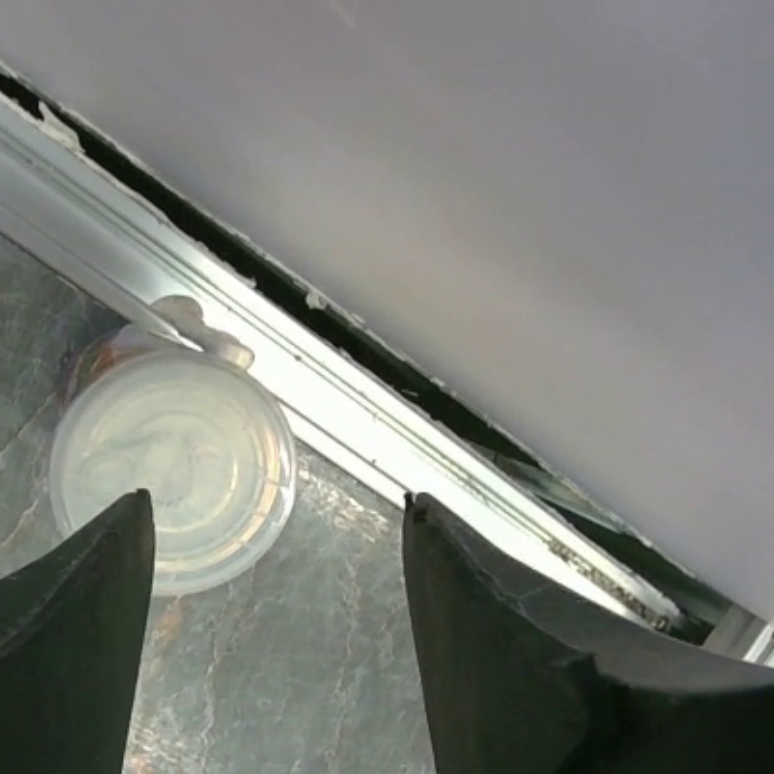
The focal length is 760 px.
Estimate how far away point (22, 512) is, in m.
0.330
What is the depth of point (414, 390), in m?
0.433
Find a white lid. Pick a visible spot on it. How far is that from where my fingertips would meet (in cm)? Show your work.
Where the fingertips would meet: pixel (276, 518), depth ≈ 14.9 cm
White lid: pixel (176, 425), depth ≈ 19.7 cm
Ahead = object depth - fingertip depth = 19.7 - 14.9 = 4.8 cm
Right of the fingertips ≈ -2.7 cm
Down from the fingertips ≈ -1.9 cm
Total distance = sqrt(ahead^2 + right^2 + down^2) = sqrt(4.8^2 + (-2.7)^2 + (-1.9)^2) = 5.8 cm
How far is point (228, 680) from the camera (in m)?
0.374
